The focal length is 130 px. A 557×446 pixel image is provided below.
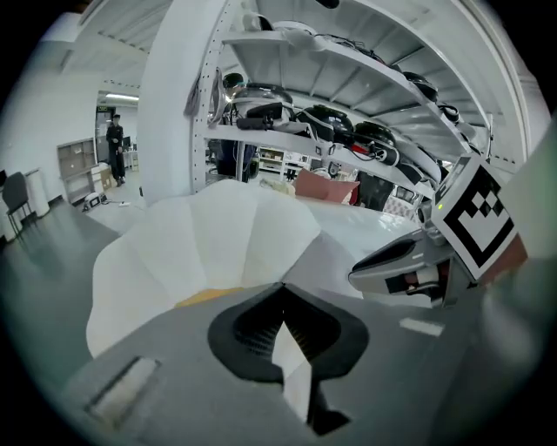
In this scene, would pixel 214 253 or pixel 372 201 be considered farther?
pixel 372 201

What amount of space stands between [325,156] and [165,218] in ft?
1.824

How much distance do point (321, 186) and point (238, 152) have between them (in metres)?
0.734

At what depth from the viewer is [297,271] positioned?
0.413 metres

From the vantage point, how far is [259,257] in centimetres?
41.6

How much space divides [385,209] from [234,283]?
2.259 metres

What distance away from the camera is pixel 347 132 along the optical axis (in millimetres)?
431

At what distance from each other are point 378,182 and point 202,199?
164.1 centimetres

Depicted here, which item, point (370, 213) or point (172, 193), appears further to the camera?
point (370, 213)

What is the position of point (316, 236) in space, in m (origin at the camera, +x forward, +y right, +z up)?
(0.443, 0.125, -0.054)

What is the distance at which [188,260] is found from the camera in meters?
0.362

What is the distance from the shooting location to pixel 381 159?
40.9cm

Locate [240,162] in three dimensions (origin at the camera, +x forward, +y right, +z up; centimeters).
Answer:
(95.9, -30.9, 45.9)

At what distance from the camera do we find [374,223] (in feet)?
2.941

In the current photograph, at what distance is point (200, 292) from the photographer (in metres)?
0.376

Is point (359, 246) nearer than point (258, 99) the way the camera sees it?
No

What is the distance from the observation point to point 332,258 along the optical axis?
395mm
